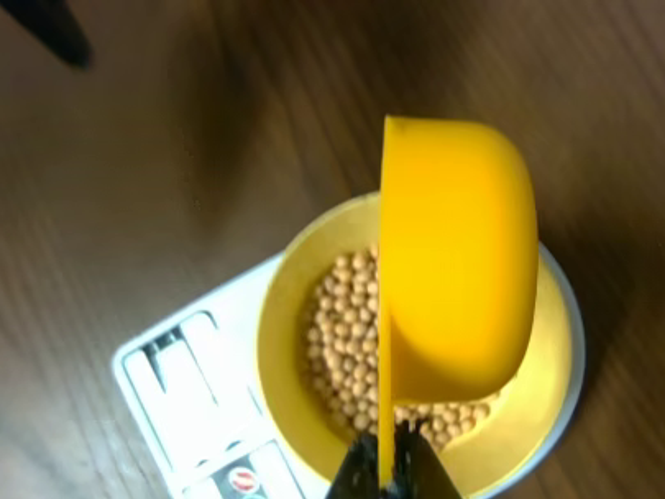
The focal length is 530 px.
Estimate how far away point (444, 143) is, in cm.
10.1
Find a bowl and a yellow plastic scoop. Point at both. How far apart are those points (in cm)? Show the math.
Bowl: at (485, 458), depth ≈ 20.6 cm
Yellow plastic scoop: at (460, 228), depth ≈ 9.2 cm
Offset across the image ≈ 8.0 cm
Depth offset = 20.6 − 9.2 = 11.4 cm
Total distance = √(offset across the image² + depth offset²) = √(8.0² + 11.4²) = 13.9 cm
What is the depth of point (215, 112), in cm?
29.7
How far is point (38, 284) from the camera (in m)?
0.293
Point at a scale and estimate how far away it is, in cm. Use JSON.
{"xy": [248, 493], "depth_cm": 25.7}
